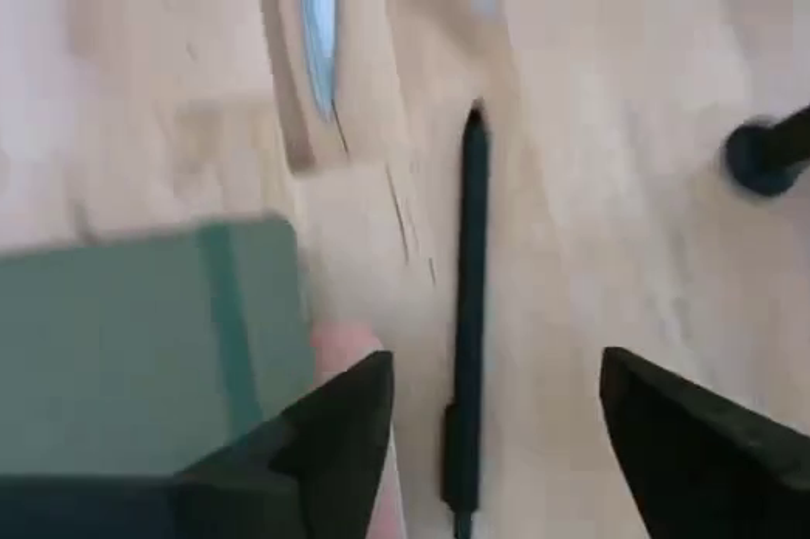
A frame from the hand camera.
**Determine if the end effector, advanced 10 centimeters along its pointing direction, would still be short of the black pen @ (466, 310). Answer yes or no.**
No.

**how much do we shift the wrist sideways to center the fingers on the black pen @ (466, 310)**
0.4 centimeters to the left.

